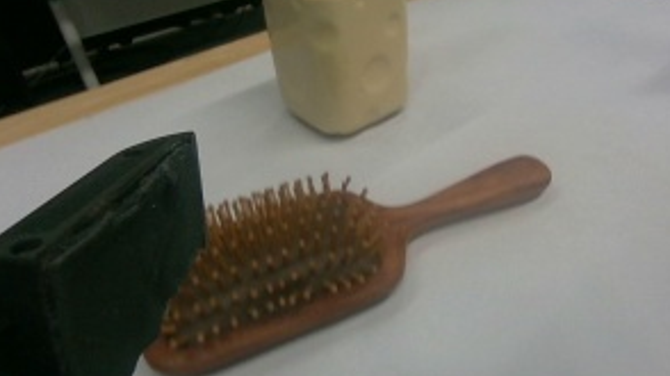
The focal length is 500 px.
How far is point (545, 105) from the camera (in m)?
0.40
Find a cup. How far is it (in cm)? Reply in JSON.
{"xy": [336, 5], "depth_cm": 31.1}
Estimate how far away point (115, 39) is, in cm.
180.4
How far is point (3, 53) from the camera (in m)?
1.41
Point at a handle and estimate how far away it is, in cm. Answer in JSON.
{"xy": [513, 181], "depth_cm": 29.8}
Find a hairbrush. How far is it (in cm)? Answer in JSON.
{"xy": [299, 263], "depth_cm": 23.9}
